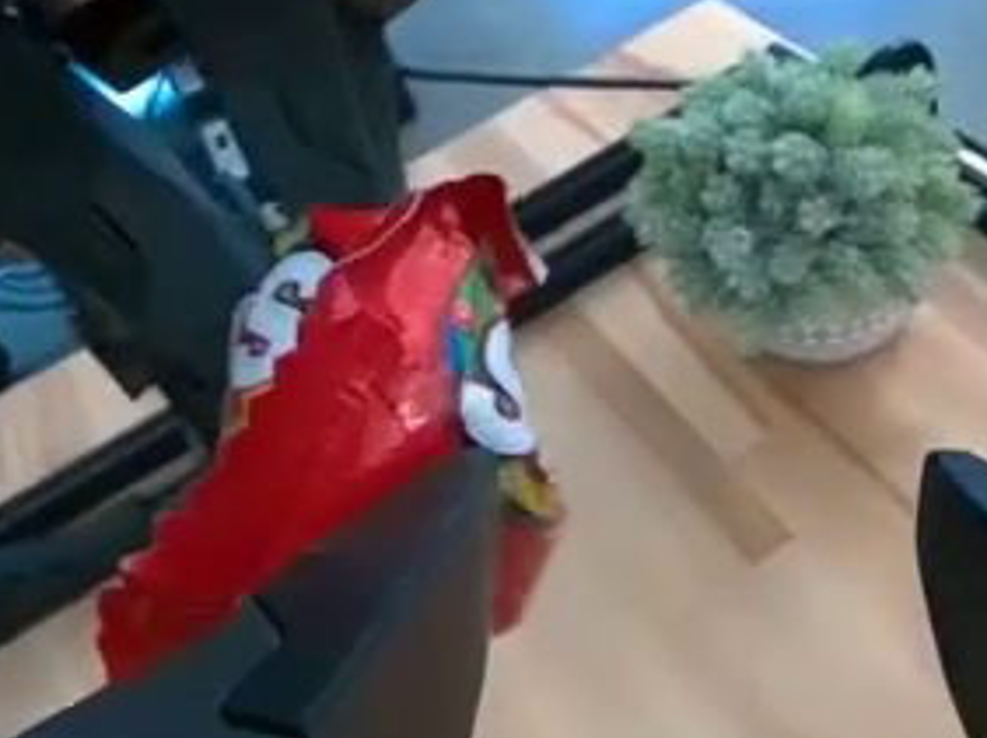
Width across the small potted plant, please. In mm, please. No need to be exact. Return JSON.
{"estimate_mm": 137}
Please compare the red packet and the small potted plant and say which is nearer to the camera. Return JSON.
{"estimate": "red packet"}
